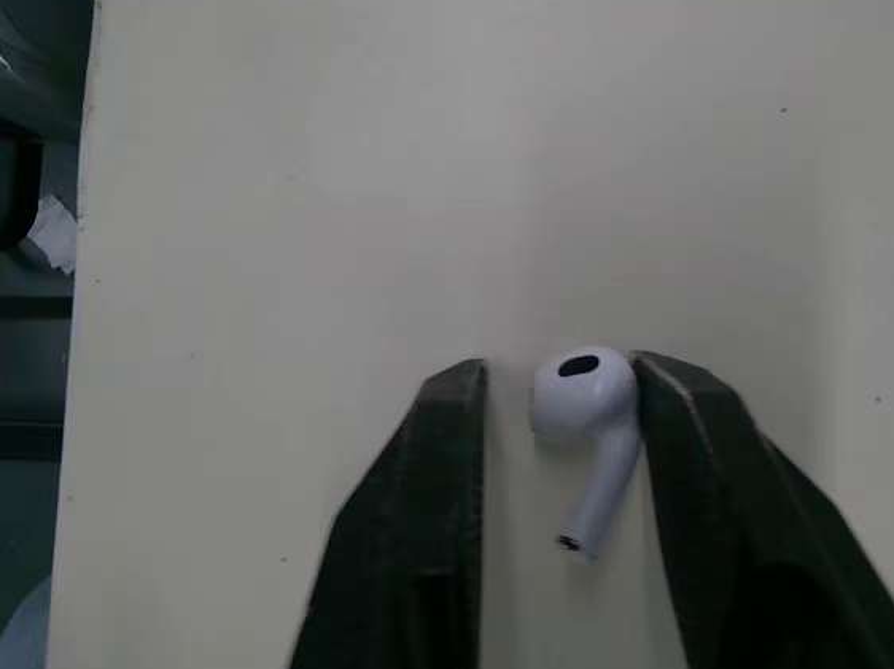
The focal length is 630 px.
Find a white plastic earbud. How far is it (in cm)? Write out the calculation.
Position in the image: (584, 394)
Edges: (580, 349), (594, 558)
Span in pixels = √((594 − 580)² + (558 − 349)²) = 209 px
Actual span ≈ 3.2 cm
Depth = focal length × actual span ÷ span in pixels = 630 × 3.2 ÷ 209 = 9.6 cm
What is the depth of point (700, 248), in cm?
10.2
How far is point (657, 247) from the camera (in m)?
0.102
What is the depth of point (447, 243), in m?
0.104
